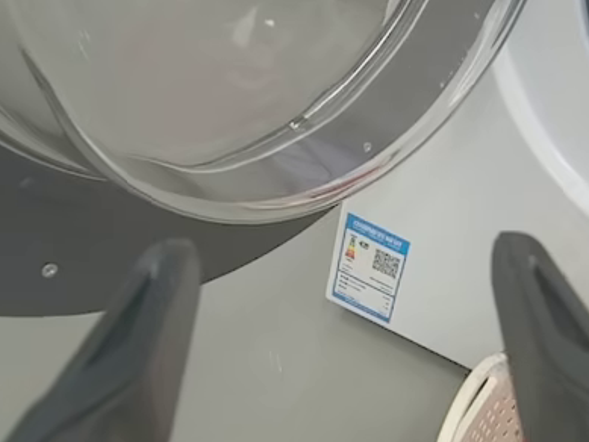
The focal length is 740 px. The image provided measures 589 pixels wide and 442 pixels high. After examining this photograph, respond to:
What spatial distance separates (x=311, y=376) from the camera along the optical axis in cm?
69.8

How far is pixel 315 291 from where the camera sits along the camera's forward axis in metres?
0.778

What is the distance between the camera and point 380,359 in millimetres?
722

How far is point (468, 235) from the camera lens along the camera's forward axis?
2.138 ft

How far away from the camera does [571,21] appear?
0.530m

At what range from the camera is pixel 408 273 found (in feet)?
2.261

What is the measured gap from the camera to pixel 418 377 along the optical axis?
0.715 meters

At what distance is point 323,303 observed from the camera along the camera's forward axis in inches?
30.21

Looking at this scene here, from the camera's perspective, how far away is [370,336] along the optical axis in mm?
745
